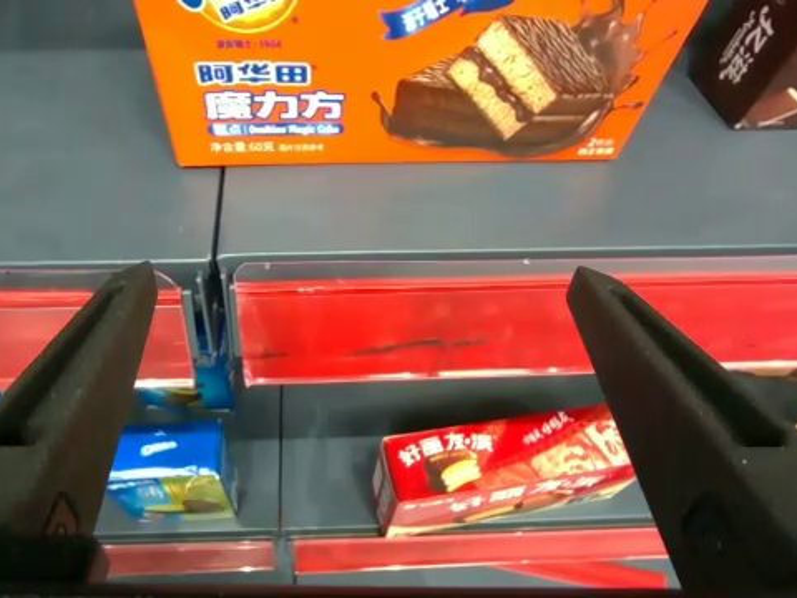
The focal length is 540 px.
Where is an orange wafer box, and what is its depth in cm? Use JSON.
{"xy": [414, 75], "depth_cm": 18.7}
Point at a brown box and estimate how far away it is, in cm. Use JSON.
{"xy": [787, 60], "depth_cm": 20.7}
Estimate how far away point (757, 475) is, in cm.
7.0
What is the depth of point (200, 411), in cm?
55.3
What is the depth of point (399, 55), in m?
0.180
